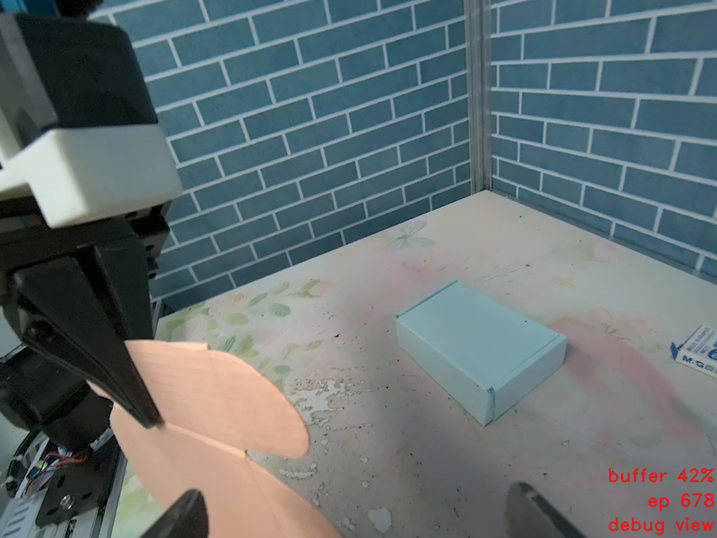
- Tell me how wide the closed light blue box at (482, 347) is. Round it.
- roughly 0.15m
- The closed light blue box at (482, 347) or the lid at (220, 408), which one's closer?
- the lid
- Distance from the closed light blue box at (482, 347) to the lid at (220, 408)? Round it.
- roughly 0.31m
